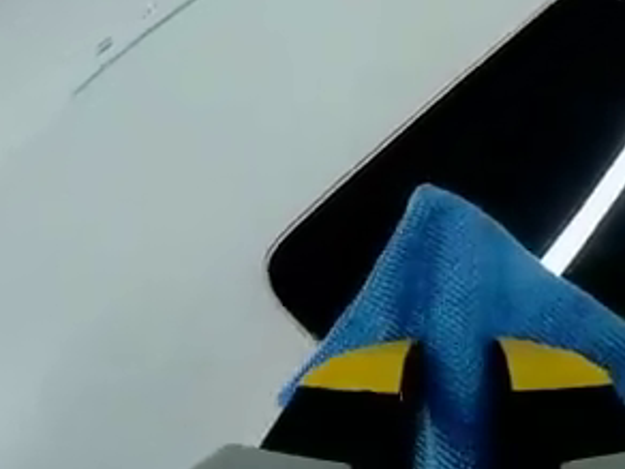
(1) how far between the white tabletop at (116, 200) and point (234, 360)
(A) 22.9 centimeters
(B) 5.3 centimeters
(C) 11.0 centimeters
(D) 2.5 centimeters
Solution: C
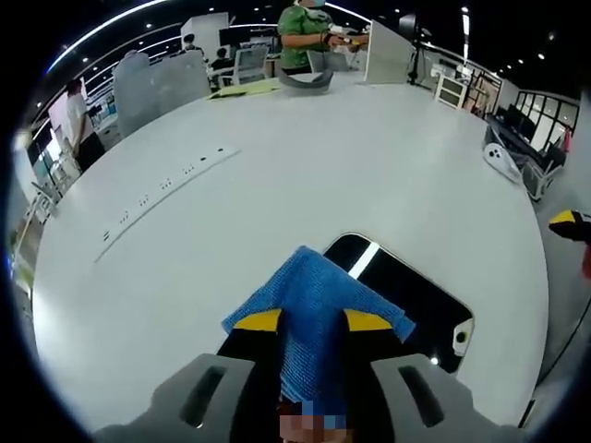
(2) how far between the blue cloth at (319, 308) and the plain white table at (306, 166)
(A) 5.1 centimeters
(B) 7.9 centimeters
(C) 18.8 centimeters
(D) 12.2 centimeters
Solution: C
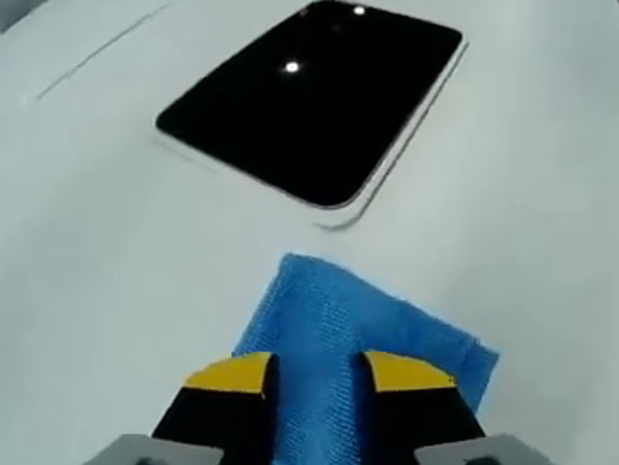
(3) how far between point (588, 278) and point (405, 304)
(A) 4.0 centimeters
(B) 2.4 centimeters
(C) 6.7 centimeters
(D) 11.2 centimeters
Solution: D
